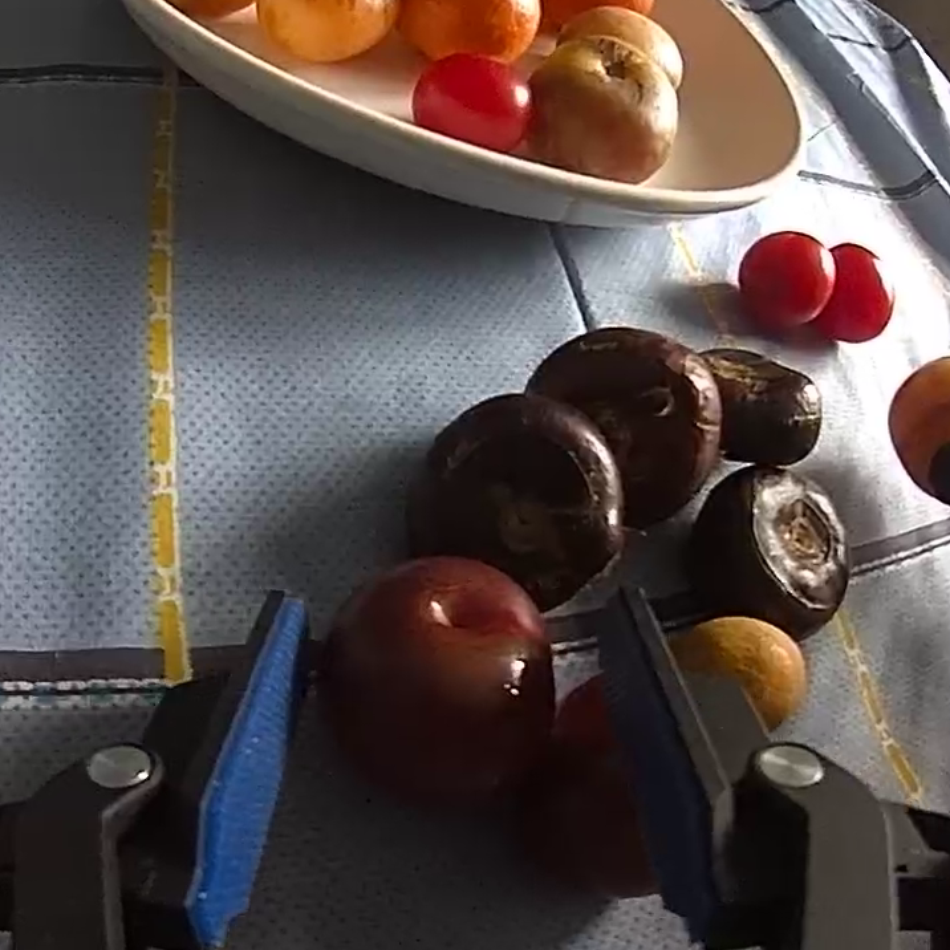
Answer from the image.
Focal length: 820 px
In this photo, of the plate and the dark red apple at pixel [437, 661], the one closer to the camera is the dark red apple.
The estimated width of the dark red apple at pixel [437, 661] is 1.4 inches.
